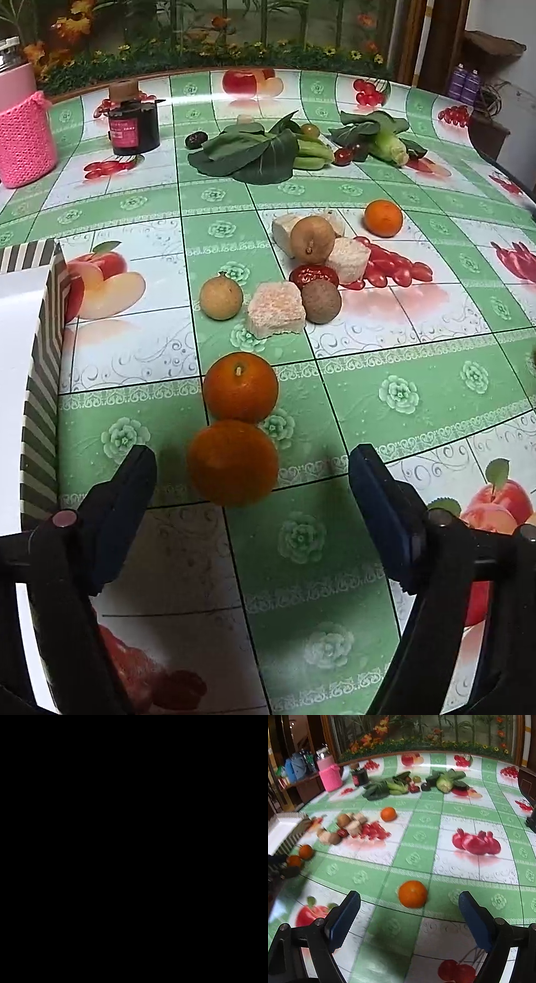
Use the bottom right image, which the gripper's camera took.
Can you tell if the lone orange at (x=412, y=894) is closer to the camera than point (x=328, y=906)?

yes

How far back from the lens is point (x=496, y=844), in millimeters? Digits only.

206

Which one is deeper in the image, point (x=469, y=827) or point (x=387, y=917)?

point (x=469, y=827)

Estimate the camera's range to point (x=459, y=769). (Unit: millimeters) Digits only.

430

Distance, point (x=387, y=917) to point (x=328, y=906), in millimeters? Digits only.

88

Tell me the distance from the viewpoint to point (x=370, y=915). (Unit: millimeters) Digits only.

154

